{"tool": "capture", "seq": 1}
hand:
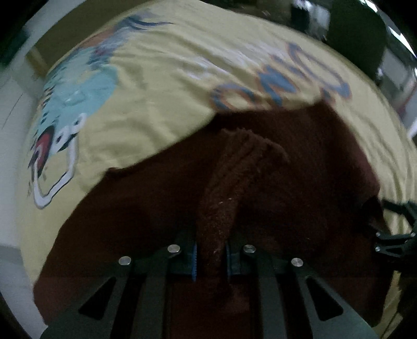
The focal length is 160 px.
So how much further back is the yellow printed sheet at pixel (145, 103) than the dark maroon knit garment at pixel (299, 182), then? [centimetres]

10.0cm

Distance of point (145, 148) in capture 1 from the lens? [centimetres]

20.5cm

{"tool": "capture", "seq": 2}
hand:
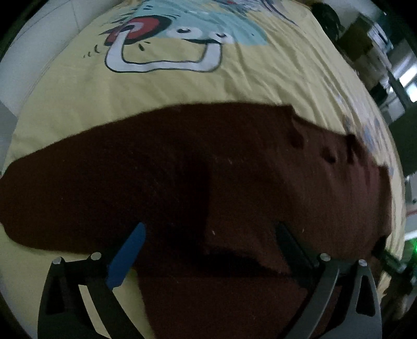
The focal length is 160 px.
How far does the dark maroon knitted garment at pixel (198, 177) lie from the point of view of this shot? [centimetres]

16.5cm

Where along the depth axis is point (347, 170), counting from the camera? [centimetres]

19.9cm

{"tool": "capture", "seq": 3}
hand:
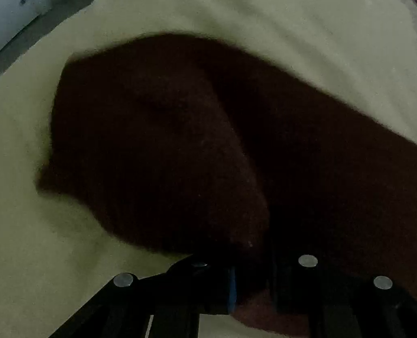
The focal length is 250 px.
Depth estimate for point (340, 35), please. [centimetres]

19.6cm

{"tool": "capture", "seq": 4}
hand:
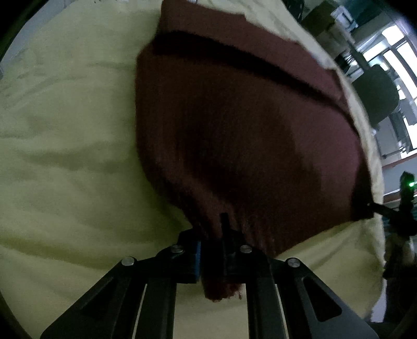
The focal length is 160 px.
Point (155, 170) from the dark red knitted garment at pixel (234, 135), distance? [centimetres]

7.4cm

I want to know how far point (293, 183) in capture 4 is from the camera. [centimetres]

15.5cm

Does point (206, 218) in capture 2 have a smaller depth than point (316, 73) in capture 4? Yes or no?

yes

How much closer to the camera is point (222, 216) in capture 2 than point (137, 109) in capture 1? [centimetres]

8.0cm

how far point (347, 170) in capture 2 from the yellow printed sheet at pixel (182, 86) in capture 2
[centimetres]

30.0cm

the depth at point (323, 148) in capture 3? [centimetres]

13.3cm

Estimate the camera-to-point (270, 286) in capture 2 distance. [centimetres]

14.5cm

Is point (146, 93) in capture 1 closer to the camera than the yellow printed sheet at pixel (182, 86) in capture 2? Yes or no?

no

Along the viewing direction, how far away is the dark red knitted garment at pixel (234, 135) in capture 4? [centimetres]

13.9cm

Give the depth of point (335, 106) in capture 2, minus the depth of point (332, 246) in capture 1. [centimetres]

14.2cm

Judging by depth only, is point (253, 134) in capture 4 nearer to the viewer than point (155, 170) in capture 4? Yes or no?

no

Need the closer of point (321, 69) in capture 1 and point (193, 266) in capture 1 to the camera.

point (193, 266) in capture 1

